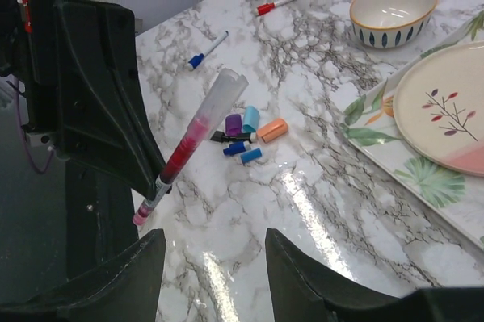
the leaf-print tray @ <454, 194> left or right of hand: Right.
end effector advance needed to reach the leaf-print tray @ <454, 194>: 14 centimeters.
